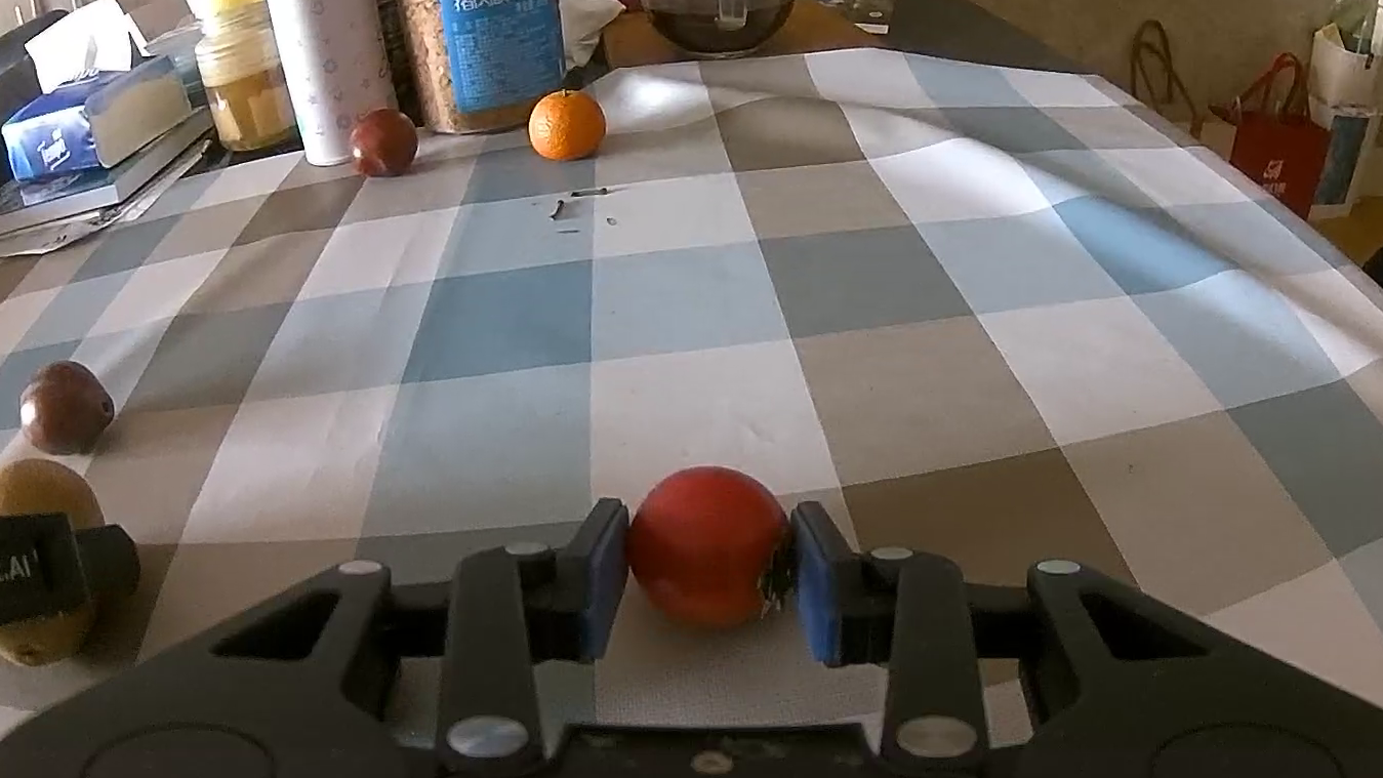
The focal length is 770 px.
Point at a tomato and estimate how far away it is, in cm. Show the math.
Pixel: (708, 546)
Edge pixels: (680, 622), (727, 467)
Apparent size = √((727 - 680)² + (622 - 467)²) = 162 px
Actual size ≈ 3.0 cm
Distance from the camera = focal length · actual size / apparent size = 770 · 3.0 / 162 = 14.3 cm
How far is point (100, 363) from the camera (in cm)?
25.3
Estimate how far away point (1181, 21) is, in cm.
150.7
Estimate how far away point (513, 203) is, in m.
0.333
